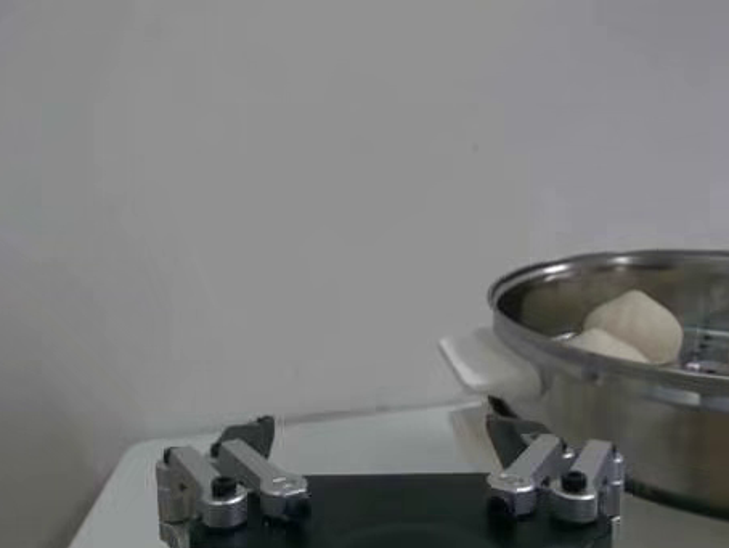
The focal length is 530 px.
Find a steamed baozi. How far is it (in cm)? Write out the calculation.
Position in the image: (633, 317)
Edges: (600, 304), (681, 344)
Size in the image = sqrt((681 - 600)**2 + (344 - 304)**2) = 90 px
Actual size ~ 7.1 cm
Depth = focal length * actual size / size in the image = 530 * 7.1 / 90 = 41.8 cm
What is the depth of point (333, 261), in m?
0.65
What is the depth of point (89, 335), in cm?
64.8
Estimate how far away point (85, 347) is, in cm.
65.1
